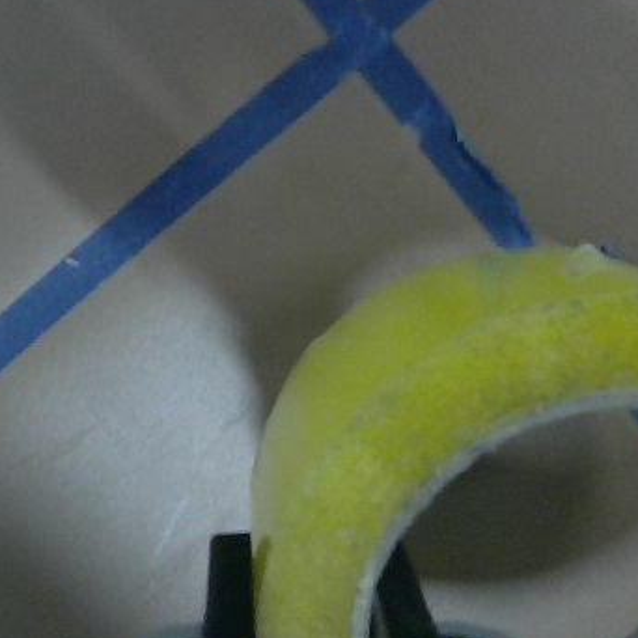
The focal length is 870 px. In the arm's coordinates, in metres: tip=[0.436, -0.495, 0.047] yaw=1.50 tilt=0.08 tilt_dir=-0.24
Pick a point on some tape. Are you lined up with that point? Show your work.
Tape: at (484, 349)
Where the gripper would land: (305, 591)
Offset right in the image ≈ 0.023 m
Offset up in the image ≈ 0.054 m
Image right, in the arm's axes = (cos(yaw), sin(yaw)) = (cos(1.50), sin(1.50)) = (0.071, 0.997)
Image up, in the arm's axes = (-sin(yaw), cos(yaw)) = (-0.997, 0.071)
Move = offset right × image right + offset up × image up = 0.023 × (0.071, 0.997) + 0.054 × (-0.997, 0.071) = (-0.052, 0.027) m
Target = tip + move = (0.436, -0.495) + (-0.052, 0.027) = (0.384, -0.468) m
Length of the move = √((-0.052)² + 0.027²) = 0.059 m
Lined up (within 0.02 m)? 0.059 ≥ 0.02, so no
